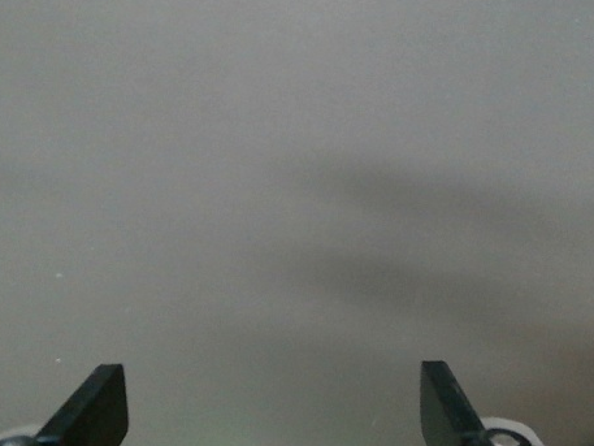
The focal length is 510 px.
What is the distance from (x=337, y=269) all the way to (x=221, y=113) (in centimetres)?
19.6

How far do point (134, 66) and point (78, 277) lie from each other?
24.0 centimetres

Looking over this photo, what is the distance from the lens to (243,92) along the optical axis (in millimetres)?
470

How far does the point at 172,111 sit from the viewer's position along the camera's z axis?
0.48m

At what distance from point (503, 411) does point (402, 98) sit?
371 mm

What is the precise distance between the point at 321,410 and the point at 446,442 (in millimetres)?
498

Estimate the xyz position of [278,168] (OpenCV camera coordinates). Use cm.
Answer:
(-1.8, -5.4, 49.3)

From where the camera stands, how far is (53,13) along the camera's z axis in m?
0.46

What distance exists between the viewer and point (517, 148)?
464mm

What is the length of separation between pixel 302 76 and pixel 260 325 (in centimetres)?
27.0

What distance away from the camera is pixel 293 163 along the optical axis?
0.49 metres

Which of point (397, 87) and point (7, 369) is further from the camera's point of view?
point (7, 369)

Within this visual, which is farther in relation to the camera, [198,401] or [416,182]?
[198,401]

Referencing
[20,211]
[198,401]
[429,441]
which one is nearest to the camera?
[429,441]

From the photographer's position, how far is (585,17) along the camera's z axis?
0.42 meters

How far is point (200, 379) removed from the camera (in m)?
0.59

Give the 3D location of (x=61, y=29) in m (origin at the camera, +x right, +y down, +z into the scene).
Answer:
(-0.219, -0.180, 0.465)

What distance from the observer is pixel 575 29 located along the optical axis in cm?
42.3

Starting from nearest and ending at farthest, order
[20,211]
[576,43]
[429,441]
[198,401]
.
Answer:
[429,441], [576,43], [20,211], [198,401]

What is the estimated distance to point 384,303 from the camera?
53.4cm

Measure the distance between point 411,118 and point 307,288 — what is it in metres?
0.20

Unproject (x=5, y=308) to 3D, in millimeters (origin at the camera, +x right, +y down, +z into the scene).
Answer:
(-331, 97, 580)
